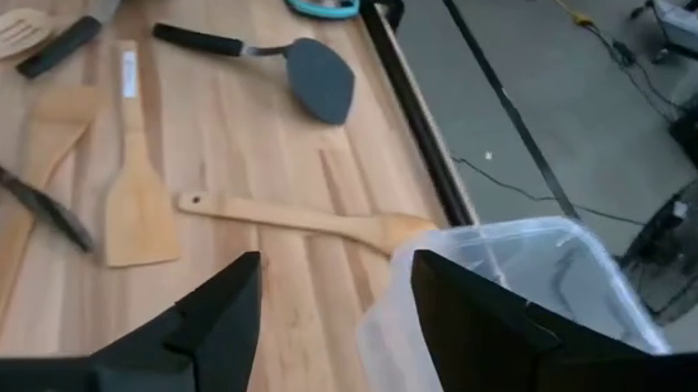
[request] Which side of the wooden utensil located at <139, 224> are the jaws on in the picture, left or right?
[reply] right
[request] is the robot's hand on the left or right of the black utensil located at <49, 211> in this shot?
[reply] right
